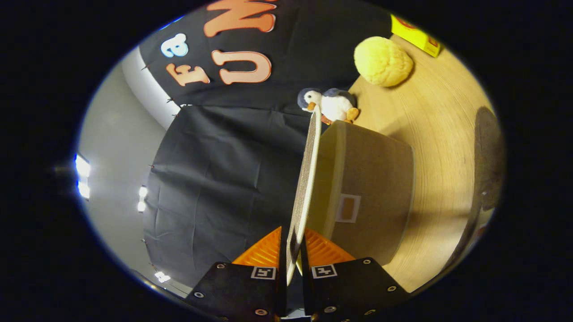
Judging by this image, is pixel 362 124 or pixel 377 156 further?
pixel 362 124

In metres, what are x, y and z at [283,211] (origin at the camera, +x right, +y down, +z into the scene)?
(-0.051, 0.308, 0.848)

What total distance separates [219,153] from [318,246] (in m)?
1.034

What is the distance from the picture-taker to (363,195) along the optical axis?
16.1cm

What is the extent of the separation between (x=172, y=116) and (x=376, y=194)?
6.133 ft

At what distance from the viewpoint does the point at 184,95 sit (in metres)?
0.937

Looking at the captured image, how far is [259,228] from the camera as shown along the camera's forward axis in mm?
811

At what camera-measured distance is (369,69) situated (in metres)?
0.219

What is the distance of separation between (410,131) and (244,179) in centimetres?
89.3

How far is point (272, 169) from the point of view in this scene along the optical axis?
0.925 meters

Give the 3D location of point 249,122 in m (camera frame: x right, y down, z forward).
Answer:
(-0.313, -0.377, 1.008)

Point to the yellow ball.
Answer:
(382, 61)

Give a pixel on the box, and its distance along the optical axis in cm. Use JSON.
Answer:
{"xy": [371, 192], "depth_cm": 16.3}

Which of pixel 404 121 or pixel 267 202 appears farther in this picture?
pixel 267 202

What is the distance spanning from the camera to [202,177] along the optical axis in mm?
904

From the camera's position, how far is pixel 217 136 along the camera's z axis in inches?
39.61

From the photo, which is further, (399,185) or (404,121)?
(404,121)

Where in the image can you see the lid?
[306,179]

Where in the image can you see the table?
[443, 134]

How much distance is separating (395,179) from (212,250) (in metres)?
1.103

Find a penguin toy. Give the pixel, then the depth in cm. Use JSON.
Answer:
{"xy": [333, 105], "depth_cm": 45.2}

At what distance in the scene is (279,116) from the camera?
1.003 metres
